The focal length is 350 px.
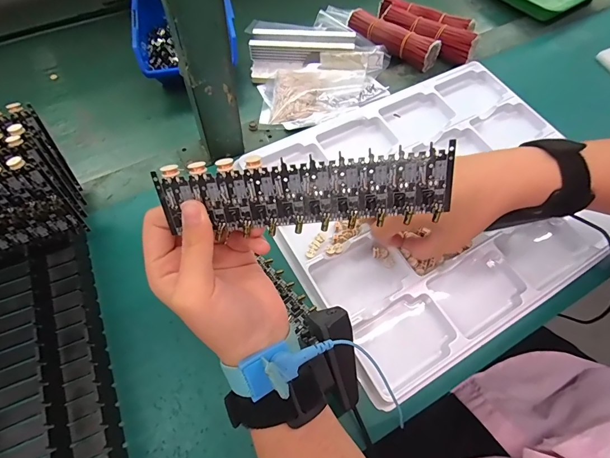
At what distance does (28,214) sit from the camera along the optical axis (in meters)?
0.28

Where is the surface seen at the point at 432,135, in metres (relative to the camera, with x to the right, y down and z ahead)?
(0.153, -0.112, 0.422)

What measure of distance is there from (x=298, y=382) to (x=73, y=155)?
1.220ft

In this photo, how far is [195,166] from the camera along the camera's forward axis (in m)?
0.19

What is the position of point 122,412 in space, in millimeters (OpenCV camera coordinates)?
(-144, 146, 279)

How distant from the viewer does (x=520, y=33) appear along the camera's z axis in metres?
0.52

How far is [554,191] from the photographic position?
258mm

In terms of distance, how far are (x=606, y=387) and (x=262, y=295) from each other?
1.285 ft

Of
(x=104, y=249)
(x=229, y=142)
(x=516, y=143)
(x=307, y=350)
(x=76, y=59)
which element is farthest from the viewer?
(x=76, y=59)

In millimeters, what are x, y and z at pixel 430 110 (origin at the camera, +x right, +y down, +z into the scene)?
(160, -150, 447)

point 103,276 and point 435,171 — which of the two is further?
point 103,276

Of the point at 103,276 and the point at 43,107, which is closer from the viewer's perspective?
the point at 103,276

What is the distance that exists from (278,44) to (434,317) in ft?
1.28

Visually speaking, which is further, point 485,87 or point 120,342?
point 485,87

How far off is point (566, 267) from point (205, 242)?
0.35m

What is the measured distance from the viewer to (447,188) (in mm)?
193

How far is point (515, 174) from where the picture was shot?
265 mm

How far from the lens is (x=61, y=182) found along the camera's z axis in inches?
11.81

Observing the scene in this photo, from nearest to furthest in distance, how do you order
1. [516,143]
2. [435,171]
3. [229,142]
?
[435,171]
[229,142]
[516,143]

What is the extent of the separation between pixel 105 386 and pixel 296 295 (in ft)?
0.56

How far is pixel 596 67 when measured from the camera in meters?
0.50

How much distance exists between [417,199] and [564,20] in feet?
1.87

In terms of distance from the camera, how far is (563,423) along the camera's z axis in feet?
1.10
